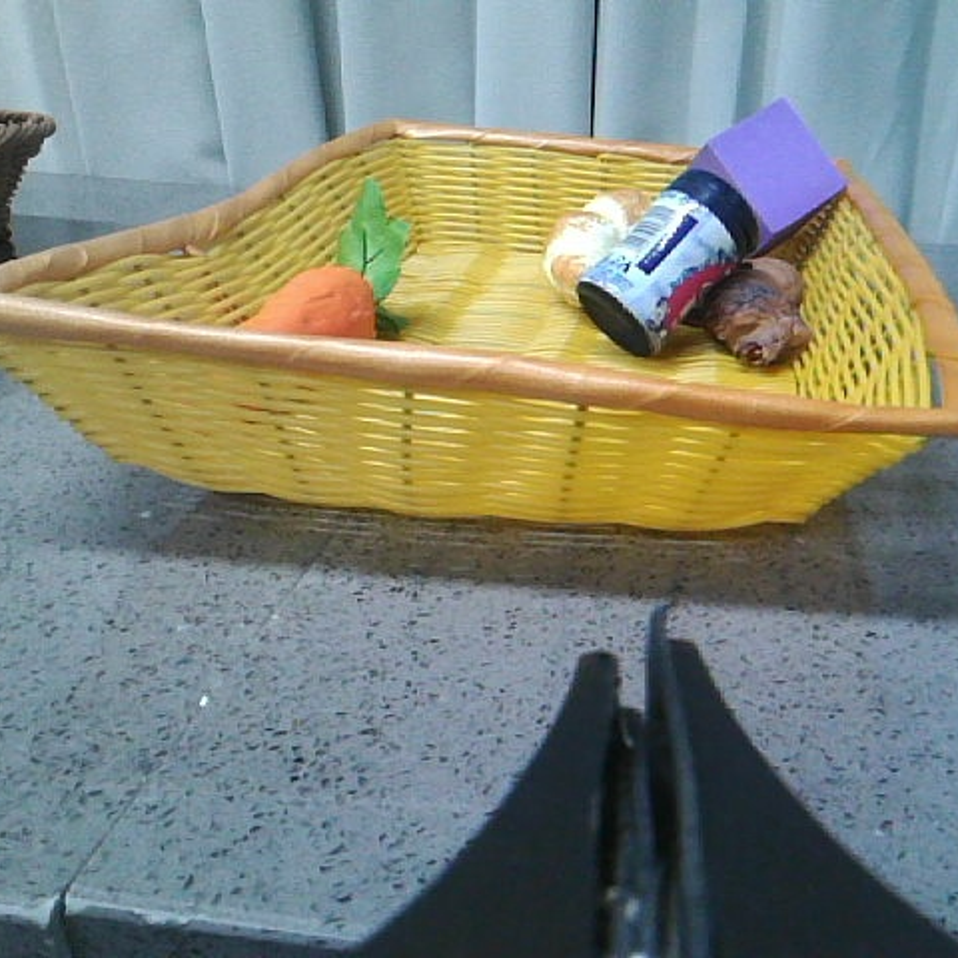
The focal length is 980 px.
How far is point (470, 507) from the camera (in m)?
0.288
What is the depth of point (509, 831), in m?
0.076
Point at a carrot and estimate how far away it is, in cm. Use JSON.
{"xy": [324, 300], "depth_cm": 38.5}
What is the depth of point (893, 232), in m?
0.418
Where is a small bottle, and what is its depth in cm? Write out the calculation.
Position in the image: (697, 230)
Endpoints: (603, 330), (737, 193)
Size in the image = √((737 − 603)² + (330 − 193)²) = 192 px
True size ≈ 8.5 cm
Depth = focal length × true size / size in the image = 980 × 8.5 / 192 = 43.4 cm
